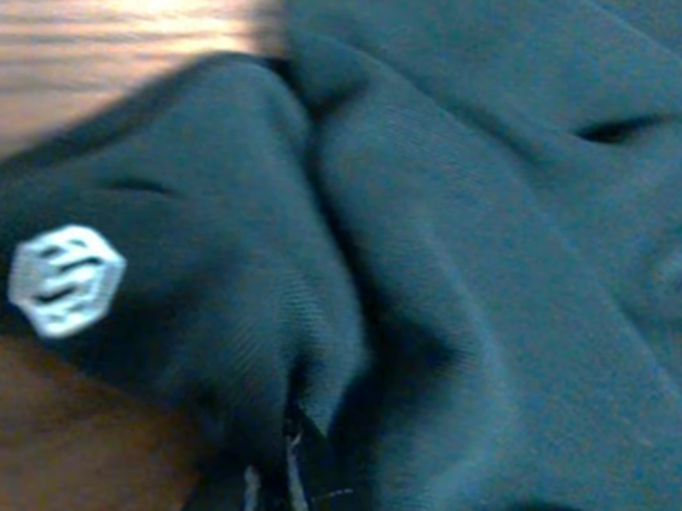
Compared with pixel (220, 225), is pixel (393, 68) closer to the camera? Return a boolean.
false
In terms of depth, which comes first from the camera: pixel (609, 486) or pixel (191, 125)?
pixel (191, 125)
Straight-line distance, pixel (393, 68) to pixel (268, 74)? (Unit: inches) A rough figure will do.
roughly 2 inches
Is pixel (421, 275) in excess of 10 inches from the lens? Return a boolean.
false
Does pixel (268, 74) fall at a range of less than 10 inches from the camera? Return a boolean.
true
